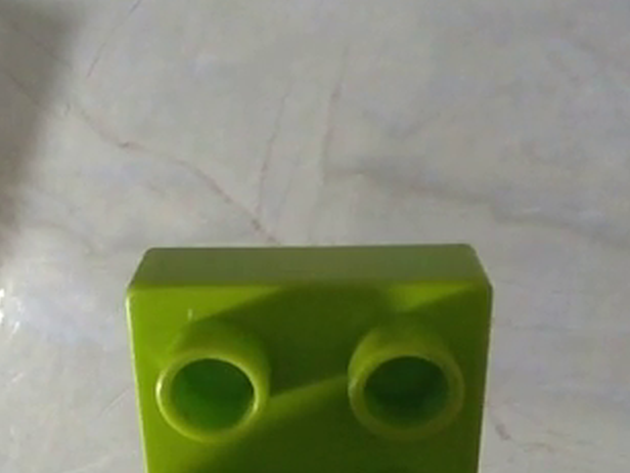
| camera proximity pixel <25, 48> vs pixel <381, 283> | pixel <381, 283> |
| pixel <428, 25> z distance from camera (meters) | 0.133 |
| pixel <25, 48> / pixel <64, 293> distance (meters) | 0.043 |
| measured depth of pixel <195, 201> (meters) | 0.141 |
